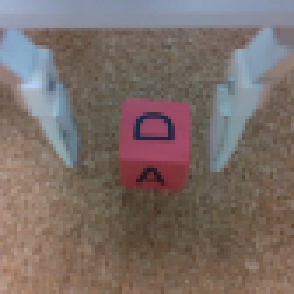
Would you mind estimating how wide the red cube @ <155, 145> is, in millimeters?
~34 millimeters
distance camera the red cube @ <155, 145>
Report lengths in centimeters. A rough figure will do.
~18 centimeters
